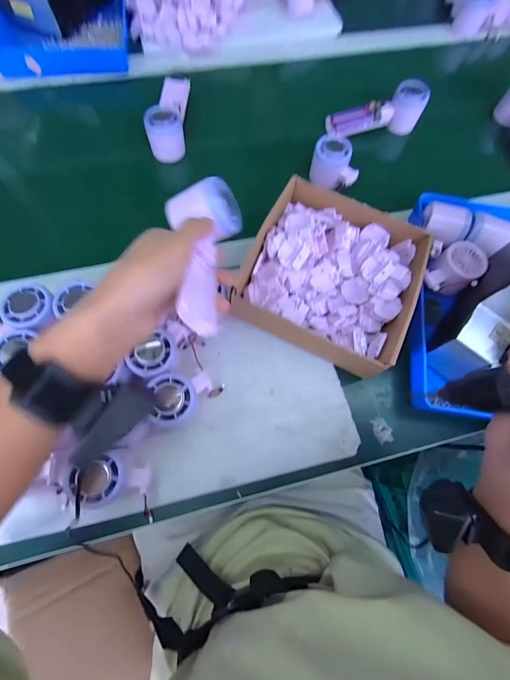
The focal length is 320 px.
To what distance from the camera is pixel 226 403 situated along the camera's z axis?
400mm

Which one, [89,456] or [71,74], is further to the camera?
[71,74]

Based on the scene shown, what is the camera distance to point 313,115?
78.6 centimetres

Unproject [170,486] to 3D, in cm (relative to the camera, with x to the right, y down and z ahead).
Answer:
(-9.5, 16.4, 35.4)

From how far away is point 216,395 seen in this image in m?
0.39

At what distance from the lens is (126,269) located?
22.6 cm

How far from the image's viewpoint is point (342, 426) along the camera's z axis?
388 mm

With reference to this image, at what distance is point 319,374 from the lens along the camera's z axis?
40.4cm

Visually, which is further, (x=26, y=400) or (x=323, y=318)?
(x=323, y=318)

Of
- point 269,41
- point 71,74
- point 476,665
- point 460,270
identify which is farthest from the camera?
point 269,41

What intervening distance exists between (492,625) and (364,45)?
35.51 inches

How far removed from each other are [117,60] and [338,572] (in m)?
0.84

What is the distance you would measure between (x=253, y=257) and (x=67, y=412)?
11.01 inches

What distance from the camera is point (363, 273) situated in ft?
1.35

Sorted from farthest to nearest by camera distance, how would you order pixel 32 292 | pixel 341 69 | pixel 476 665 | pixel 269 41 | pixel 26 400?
1. pixel 341 69
2. pixel 269 41
3. pixel 32 292
4. pixel 476 665
5. pixel 26 400

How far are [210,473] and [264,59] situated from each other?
764 millimetres

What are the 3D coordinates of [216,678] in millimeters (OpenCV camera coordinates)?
(-28, 243, 228)

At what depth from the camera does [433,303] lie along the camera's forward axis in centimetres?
43.5

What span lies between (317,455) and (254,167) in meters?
0.75

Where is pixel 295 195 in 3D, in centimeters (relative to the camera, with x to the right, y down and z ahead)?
(5.7, -20.2, 44.4)

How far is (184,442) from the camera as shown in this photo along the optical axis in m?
0.38

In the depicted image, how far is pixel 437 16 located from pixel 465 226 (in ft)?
2.23
